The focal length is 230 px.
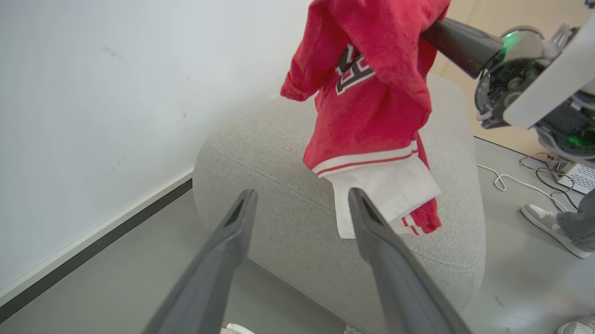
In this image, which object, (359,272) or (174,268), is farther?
(174,268)

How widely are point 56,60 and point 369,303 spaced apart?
66.7cm

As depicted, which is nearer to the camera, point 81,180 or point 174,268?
point 81,180

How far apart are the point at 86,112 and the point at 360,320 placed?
65.9cm

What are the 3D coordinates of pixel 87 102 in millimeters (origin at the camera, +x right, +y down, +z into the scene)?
(-408, -143, 424)

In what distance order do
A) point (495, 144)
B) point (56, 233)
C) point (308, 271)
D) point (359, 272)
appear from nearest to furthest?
point (359, 272), point (308, 271), point (56, 233), point (495, 144)

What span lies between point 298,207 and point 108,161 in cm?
45.8

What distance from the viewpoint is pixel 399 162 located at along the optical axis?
0.213 m

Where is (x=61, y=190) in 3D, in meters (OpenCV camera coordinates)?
(-0.482, 0.030, 0.442)

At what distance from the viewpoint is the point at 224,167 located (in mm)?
428

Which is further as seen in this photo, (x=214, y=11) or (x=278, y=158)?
(x=214, y=11)

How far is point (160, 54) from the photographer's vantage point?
511 mm

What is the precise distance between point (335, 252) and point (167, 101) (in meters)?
0.546

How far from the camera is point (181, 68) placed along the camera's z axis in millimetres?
570

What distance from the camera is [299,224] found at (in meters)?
0.379

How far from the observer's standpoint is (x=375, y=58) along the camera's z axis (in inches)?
5.76

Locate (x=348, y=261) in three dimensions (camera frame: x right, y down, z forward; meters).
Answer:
(0.081, 0.136, 0.358)

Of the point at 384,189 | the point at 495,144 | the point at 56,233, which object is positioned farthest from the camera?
the point at 495,144

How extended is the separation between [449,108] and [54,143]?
0.908 m

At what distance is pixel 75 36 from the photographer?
1.208ft

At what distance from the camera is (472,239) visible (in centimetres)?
34.0

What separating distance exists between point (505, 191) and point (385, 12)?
49.75 inches

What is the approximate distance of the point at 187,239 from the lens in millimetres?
644
